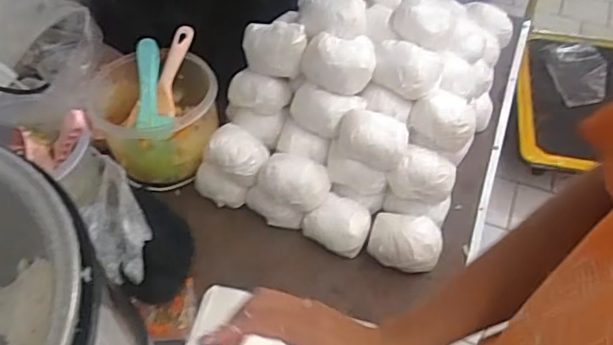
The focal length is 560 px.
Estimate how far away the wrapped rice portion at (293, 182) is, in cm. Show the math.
Edges: (262, 167), (327, 195)
Actual size ~ 9.4 cm
Size in pixels = sqrt((327 - 262)**2 + (195 - 167)**2) = 71 px
Depth = focal length * actual size / size in pixels = 560 * 9.4 / 71 = 74.1 cm
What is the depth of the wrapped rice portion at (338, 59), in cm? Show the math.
Edges: (300, 64), (375, 64)
Actual size ~ 10.3 cm
Size in pixels = 375 - 300 = 75 px
Depth = focal length * actual size / size in pixels = 560 * 10.3 / 75 = 76.9 cm
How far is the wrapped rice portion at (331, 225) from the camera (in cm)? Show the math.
Edges: (305, 215), (363, 246)
Actual size ~ 8.8 cm
Size in pixels = sqrt((363 - 305)**2 + (246 - 215)**2) = 66 px
Depth = focal length * actual size / size in pixels = 560 * 8.8 / 66 = 74.7 cm
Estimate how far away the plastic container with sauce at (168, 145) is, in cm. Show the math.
Edges: (134, 54), (135, 183)
Actual size ~ 19.5 cm
Size in pixels = sqrt((135 - 134)**2 + (183 - 54)**2) = 129 px
Depth = focal length * actual size / size in pixels = 560 * 19.5 / 129 = 84.7 cm
